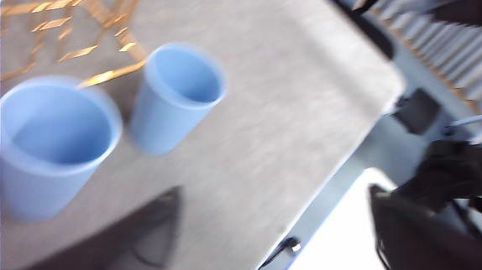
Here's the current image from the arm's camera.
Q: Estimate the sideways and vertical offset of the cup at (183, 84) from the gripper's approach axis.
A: left by 103 millimeters, then down by 40 millimeters
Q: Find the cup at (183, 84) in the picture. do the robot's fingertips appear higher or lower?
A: lower
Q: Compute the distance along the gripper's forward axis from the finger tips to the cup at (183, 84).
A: 300 millimeters
